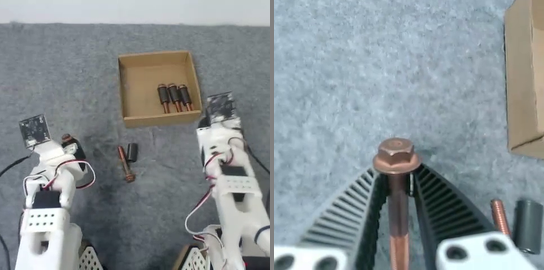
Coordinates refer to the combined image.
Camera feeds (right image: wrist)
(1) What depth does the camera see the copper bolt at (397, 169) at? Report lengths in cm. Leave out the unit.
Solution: 11.2
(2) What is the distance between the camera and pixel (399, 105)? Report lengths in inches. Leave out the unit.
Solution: 7.2
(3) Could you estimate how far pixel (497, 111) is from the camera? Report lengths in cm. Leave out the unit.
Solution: 20.1
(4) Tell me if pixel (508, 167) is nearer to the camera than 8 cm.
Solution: No
